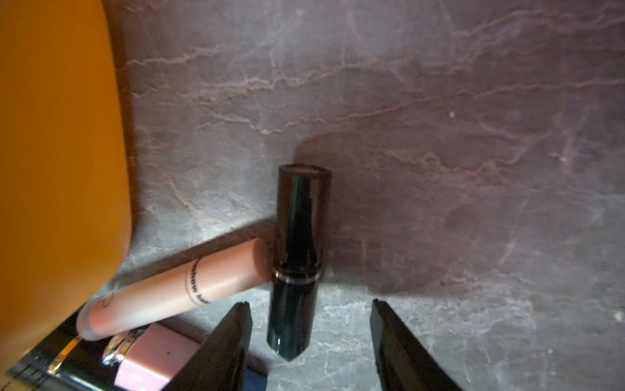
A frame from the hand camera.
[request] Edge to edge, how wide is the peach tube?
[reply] 0.7 inches
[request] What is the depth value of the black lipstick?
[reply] 3.3 inches
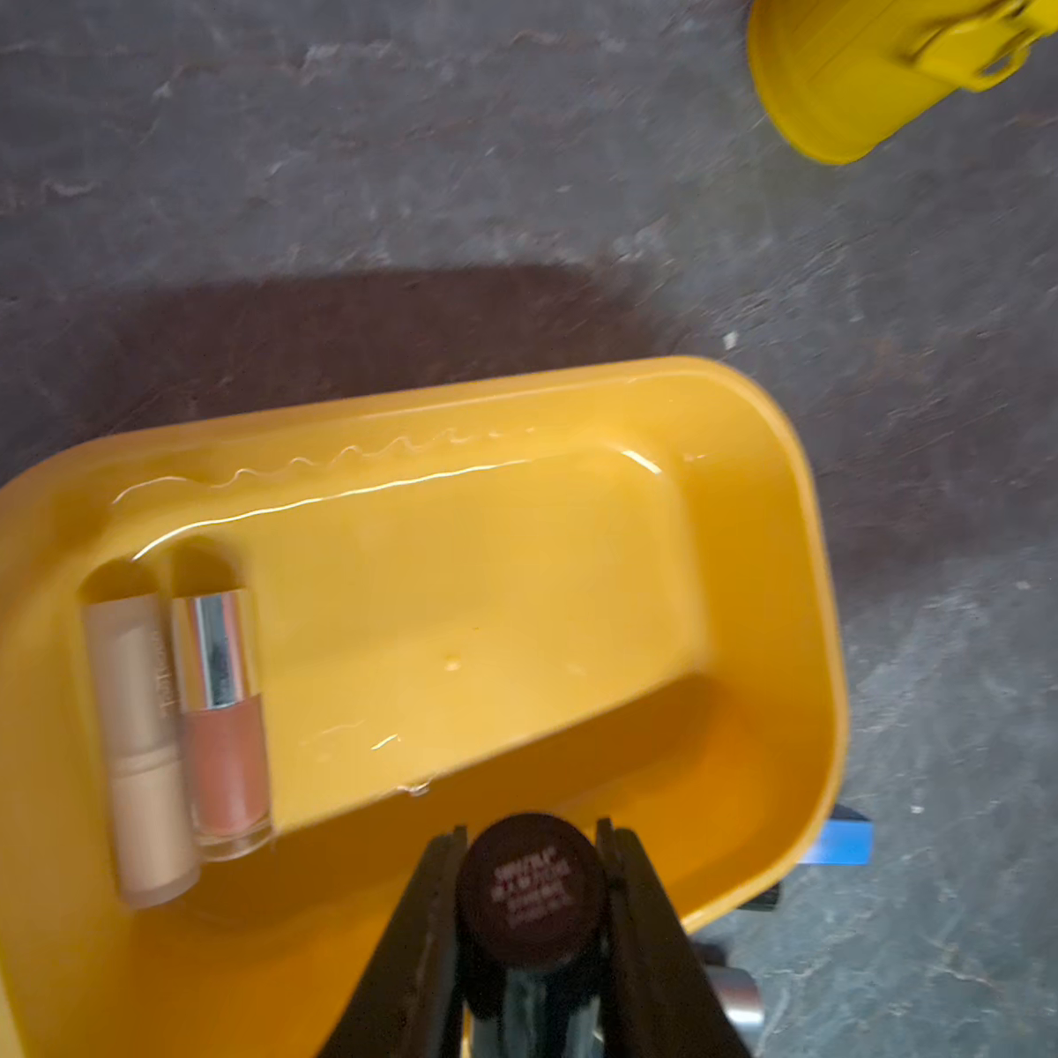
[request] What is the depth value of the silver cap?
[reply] 7.0 inches
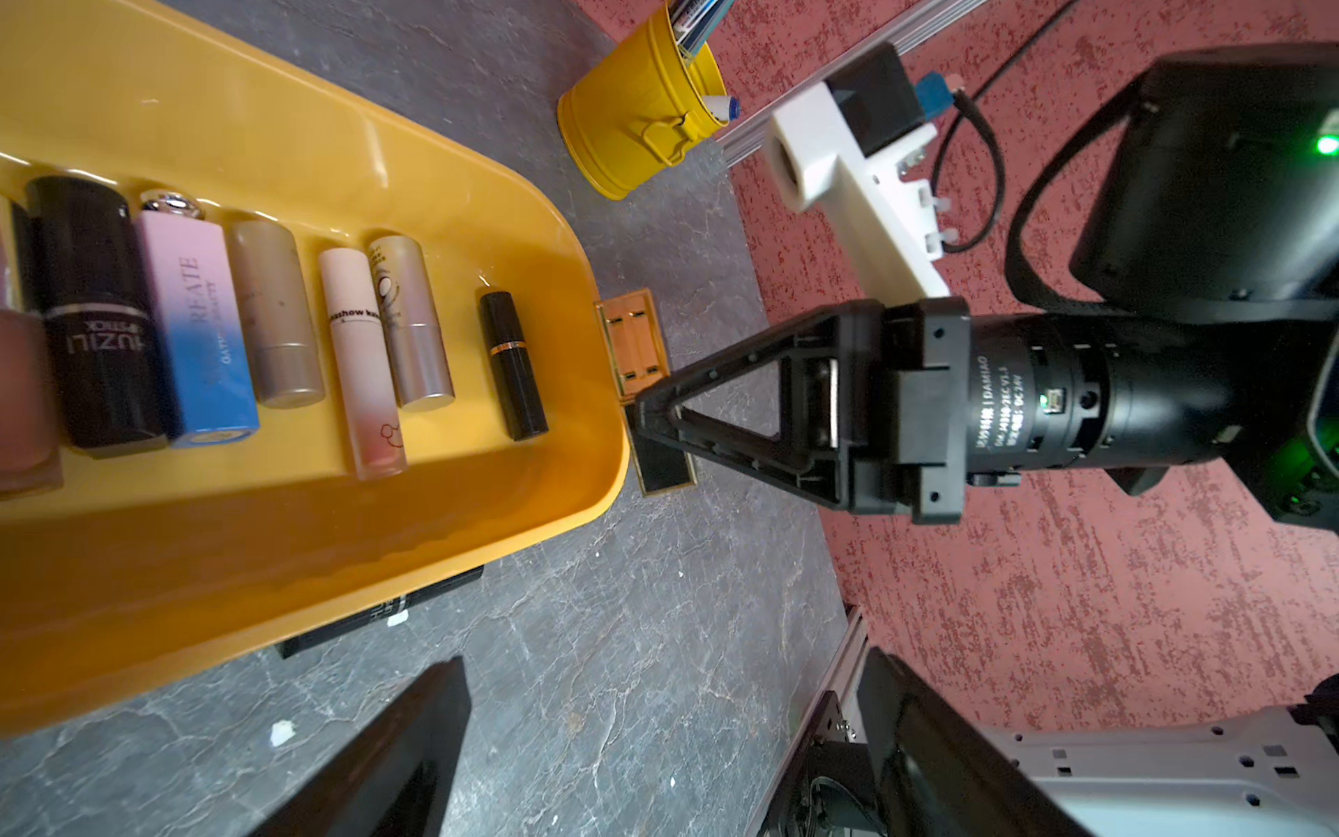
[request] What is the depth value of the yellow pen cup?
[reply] 14.5 inches
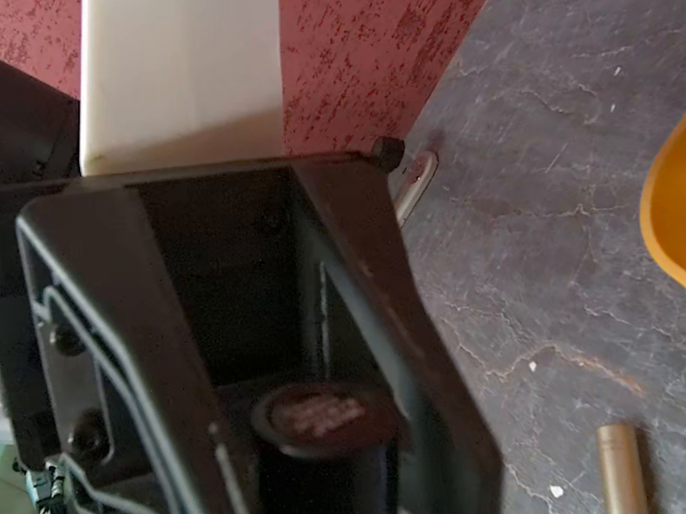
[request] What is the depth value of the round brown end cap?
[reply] 2.9 inches
